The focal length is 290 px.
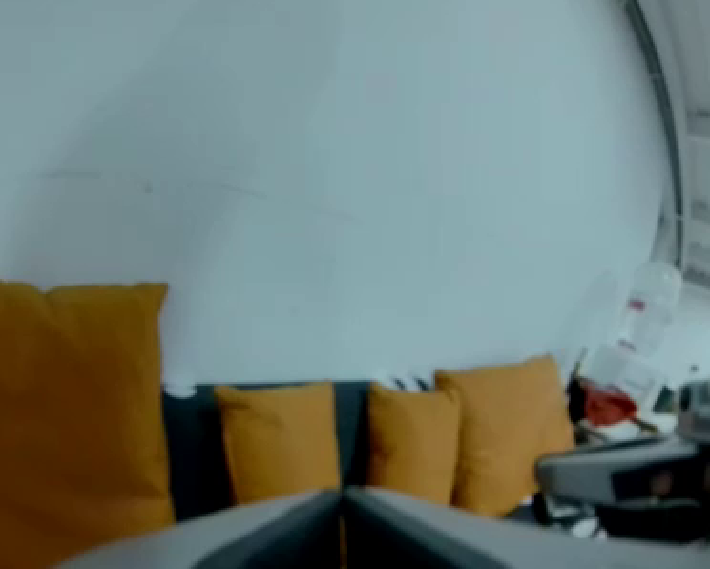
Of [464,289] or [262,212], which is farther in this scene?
[464,289]

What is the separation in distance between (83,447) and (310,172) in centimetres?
43.5

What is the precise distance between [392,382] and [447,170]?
44.0cm

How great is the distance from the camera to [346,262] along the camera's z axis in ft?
1.591

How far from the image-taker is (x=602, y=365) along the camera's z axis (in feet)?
3.465

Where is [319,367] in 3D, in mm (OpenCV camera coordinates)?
(-63, 148, 499)

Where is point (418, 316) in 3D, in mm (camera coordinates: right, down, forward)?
(134, 63, 594)

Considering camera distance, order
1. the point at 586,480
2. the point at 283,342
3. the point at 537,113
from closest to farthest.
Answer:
the point at 586,480 → the point at 283,342 → the point at 537,113

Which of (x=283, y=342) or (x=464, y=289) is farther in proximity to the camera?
(x=464, y=289)

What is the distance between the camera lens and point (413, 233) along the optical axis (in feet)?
1.780

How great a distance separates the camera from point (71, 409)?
0.587 ft

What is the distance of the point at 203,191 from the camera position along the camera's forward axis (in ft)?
1.159

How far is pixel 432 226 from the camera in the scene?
0.561 m

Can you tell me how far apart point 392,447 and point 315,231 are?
1.203 ft

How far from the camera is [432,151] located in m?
0.523

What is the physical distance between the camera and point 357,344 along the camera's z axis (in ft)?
1.742

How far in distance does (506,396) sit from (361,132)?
0.601 meters

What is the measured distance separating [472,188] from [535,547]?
2.110ft

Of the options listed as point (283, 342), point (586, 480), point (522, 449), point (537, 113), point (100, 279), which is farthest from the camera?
point (537, 113)

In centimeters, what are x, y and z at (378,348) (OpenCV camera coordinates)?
(4.8, 12.5, 55.8)

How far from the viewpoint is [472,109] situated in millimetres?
549

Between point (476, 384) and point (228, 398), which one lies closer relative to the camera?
point (228, 398)

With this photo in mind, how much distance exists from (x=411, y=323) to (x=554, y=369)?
0.522 meters
